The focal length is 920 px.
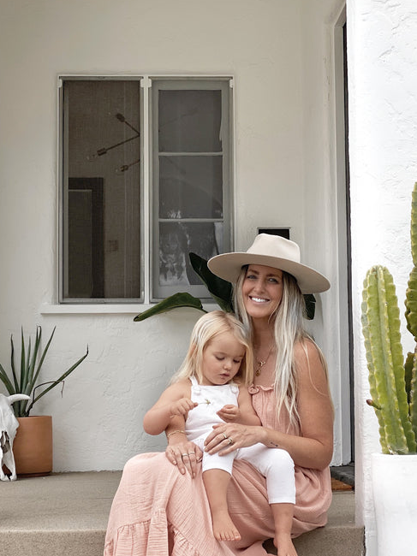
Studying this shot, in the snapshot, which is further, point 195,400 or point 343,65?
point 343,65

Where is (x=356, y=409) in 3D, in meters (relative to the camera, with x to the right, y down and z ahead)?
(0.54, 0.48, 3.39)

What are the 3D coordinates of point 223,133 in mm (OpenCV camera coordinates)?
(96, -902, 5747)

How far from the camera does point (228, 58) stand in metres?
5.72

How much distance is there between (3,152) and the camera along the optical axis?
221 inches

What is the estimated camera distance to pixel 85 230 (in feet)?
18.5

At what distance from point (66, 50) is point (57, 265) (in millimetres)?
1347

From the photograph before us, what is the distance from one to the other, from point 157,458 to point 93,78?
3296 millimetres

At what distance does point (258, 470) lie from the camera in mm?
3155

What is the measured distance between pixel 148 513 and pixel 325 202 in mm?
2672

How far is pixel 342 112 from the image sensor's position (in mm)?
5175

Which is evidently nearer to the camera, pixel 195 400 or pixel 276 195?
pixel 195 400

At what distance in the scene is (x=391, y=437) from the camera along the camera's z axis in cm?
298

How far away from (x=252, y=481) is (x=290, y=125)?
304 centimetres

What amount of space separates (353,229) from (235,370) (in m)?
0.69

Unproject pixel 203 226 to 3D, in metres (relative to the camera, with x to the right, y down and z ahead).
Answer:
(-0.03, -0.32, 5.70)

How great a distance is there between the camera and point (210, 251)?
568cm

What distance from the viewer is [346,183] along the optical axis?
17.2 ft

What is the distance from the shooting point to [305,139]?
5.65m

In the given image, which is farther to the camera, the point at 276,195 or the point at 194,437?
the point at 276,195

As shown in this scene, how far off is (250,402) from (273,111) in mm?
2792
